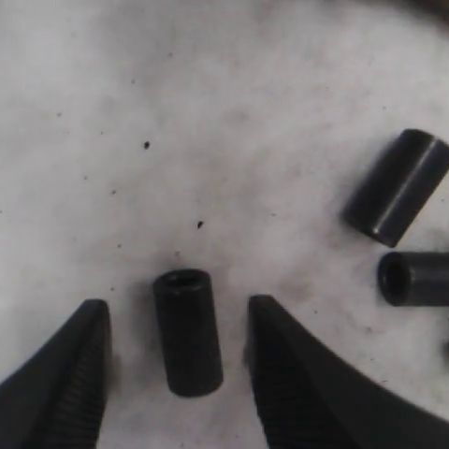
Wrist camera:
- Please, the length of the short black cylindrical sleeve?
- ~3.8 centimetres
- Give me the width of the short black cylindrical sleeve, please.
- ~1.7 centimetres
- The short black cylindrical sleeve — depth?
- ~13.3 centimetres
